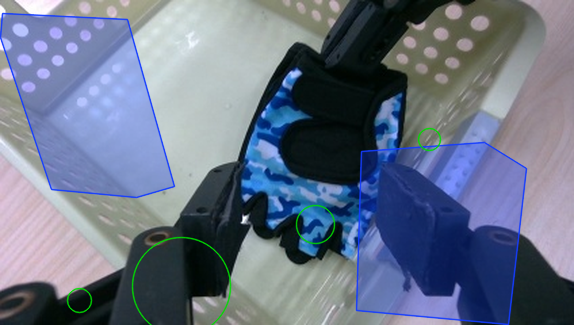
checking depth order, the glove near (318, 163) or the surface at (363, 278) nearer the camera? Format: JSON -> {"estimate": "surface at (363, 278)"}
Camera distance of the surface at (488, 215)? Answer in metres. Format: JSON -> {"estimate_m": 0.190}
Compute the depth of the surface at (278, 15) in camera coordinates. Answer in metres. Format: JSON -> {"estimate_m": 0.256}
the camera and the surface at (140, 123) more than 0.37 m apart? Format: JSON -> {"estimate": false}
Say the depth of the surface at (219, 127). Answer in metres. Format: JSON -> {"estimate_m": 0.226}
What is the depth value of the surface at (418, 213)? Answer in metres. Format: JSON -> {"estimate_m": 0.075}
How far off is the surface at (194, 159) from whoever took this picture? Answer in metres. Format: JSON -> {"estimate_m": 0.219}
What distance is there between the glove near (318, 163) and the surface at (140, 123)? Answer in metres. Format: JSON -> {"estimate_m": 0.149}
